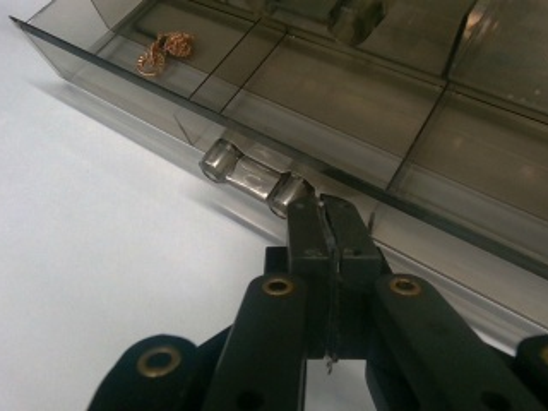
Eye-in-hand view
farther item, the spot at column 96, row 142 vs the spot at column 396, row 160	the spot at column 96, row 142
closer to viewer the spot at column 329, row 204 vs the spot at column 59, row 83	the spot at column 329, row 204
depth to the spot at column 245, row 218	0.127 meters
the spot at column 329, row 204 to the spot at column 165, row 279 dist	0.062 meters
the spot at column 64, row 261 observed depth	0.131 meters
depth reading for the spot at column 165, row 279	0.123 meters
the spot at column 59, row 83 distance from the spot at column 396, row 160	0.152 meters
